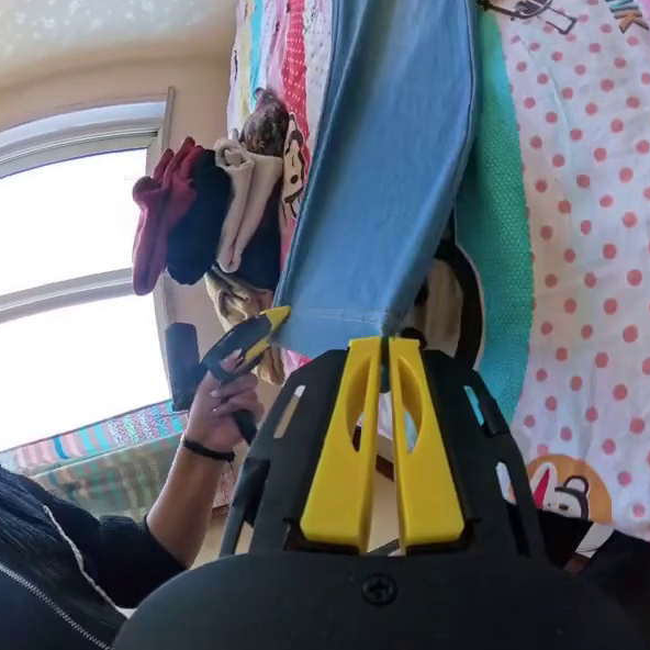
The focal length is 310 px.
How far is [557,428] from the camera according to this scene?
12.4 centimetres

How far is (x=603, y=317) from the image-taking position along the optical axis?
0.106 meters

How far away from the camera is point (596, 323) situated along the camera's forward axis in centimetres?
11.0

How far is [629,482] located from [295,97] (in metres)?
0.572

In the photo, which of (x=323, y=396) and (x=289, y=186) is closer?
(x=323, y=396)

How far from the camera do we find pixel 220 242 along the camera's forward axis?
0.533 meters

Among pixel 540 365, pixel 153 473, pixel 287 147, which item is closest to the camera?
pixel 540 365

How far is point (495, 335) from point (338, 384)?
0.125 meters

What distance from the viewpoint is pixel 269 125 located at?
480mm

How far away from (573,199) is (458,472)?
150 mm

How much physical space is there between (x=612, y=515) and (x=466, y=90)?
0.870ft

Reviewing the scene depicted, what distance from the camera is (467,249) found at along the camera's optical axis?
0.185 m

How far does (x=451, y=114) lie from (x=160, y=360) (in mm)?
1440

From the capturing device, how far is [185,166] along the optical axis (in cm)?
48.5

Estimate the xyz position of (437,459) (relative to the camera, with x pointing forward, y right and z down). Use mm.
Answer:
(67, 27, 33)

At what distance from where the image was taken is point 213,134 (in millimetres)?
1212

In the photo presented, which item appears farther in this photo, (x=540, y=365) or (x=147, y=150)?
(x=147, y=150)

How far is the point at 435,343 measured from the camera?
213 mm

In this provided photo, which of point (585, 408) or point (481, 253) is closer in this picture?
point (585, 408)

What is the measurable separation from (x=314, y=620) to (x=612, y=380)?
15.1 centimetres

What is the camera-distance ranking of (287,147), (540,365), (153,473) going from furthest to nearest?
(153,473) > (287,147) > (540,365)

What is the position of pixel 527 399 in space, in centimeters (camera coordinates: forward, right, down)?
(14.5, 11.4, 4.1)

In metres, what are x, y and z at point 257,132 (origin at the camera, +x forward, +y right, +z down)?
(0.494, -0.131, -0.343)
